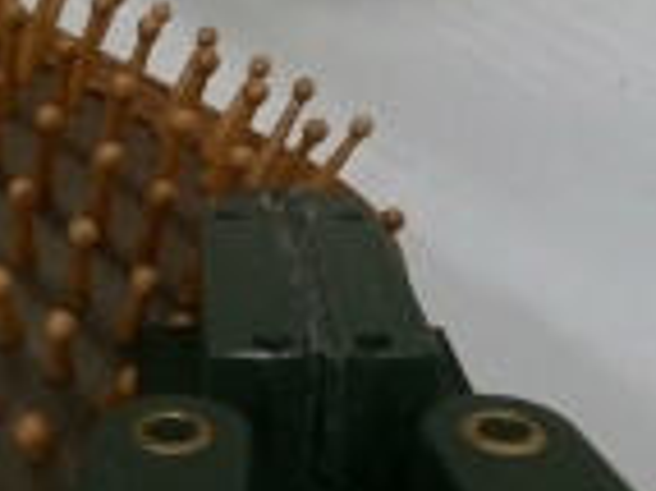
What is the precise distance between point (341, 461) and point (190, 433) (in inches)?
0.56

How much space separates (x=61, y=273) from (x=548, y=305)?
73 mm

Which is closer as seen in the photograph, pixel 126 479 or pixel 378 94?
pixel 126 479

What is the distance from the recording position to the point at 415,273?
0.150 metres

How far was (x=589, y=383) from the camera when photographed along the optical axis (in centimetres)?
14.5

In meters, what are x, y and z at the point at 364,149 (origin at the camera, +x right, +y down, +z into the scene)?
(0.005, -0.015, 0.161)

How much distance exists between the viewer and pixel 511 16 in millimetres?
181

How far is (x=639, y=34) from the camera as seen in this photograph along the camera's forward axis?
183 millimetres

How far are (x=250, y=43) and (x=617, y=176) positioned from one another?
0.063 metres

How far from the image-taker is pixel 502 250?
154 mm

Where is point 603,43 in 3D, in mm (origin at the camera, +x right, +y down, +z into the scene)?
(47, -35, 181)

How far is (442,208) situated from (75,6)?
7.2cm

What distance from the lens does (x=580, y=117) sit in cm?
17.1

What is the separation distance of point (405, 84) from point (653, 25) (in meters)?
0.049

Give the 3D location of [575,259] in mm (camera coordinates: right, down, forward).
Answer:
(36, 2, 155)

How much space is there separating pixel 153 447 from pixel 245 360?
0.036 feet

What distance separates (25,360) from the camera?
0.103 m

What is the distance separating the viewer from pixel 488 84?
0.563ft

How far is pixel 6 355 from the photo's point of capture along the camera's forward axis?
103 millimetres
